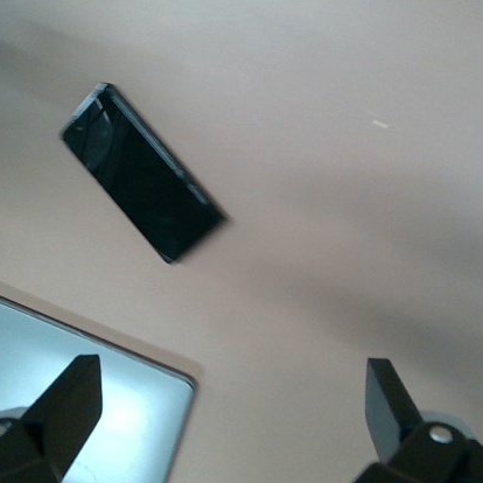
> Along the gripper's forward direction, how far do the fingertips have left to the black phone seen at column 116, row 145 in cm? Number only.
24.9
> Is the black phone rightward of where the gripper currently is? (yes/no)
No
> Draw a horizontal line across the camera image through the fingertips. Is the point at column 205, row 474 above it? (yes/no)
No
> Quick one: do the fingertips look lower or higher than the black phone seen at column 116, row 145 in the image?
Lower
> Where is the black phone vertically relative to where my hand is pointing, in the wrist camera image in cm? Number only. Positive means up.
8.5
